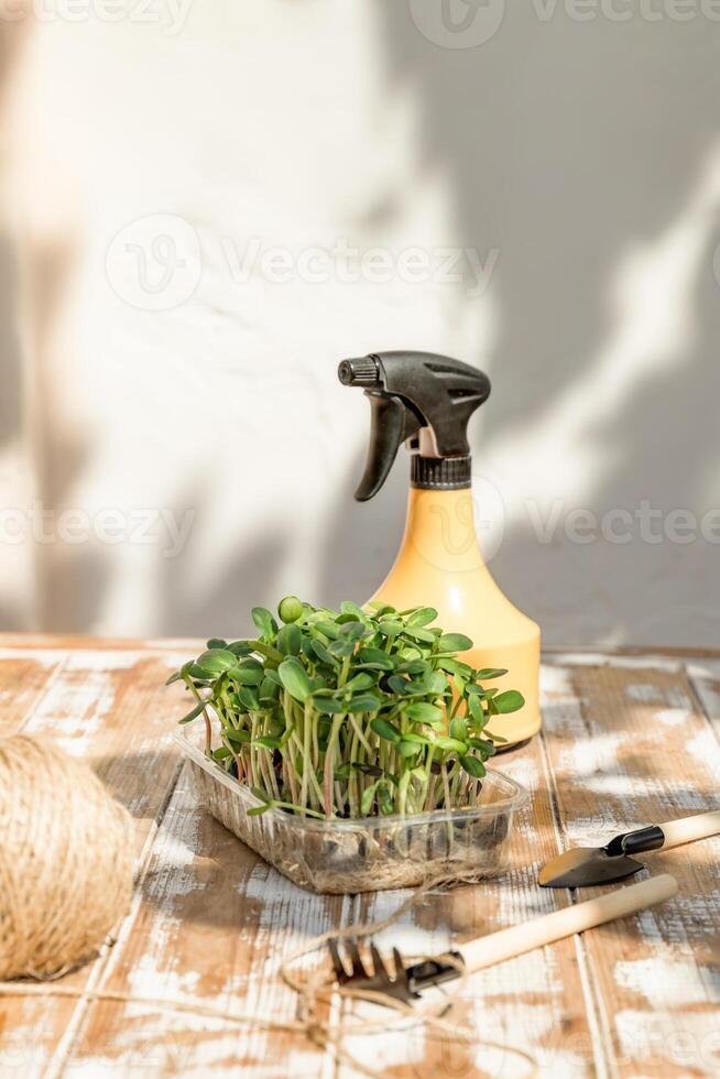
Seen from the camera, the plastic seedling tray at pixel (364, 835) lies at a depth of 36.3 in.
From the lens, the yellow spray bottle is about 45.9 in away.
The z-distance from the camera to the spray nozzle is 44.5 in.
